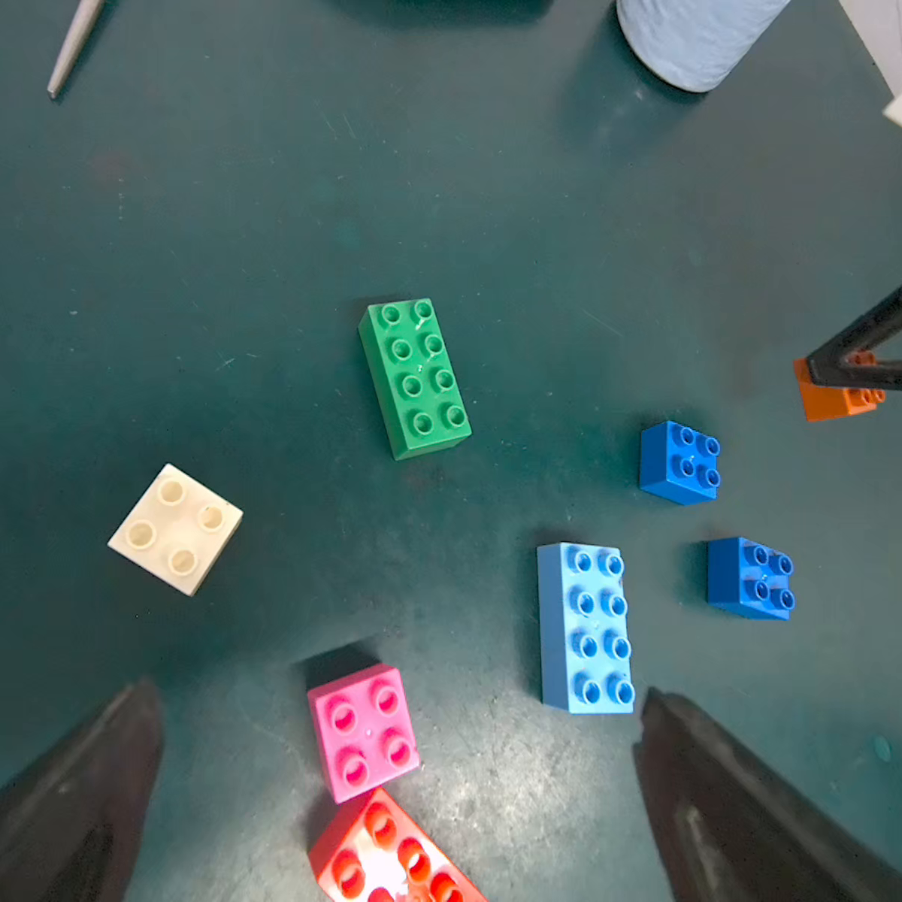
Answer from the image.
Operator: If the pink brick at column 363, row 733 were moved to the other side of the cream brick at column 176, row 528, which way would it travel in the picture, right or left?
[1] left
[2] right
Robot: 1
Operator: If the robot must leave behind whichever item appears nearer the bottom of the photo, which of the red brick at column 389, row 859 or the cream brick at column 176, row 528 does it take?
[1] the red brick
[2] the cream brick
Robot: 2
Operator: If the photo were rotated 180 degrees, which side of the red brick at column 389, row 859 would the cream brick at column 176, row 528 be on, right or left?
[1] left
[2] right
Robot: 2
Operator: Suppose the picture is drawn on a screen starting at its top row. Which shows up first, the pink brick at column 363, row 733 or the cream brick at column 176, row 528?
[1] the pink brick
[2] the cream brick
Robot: 2
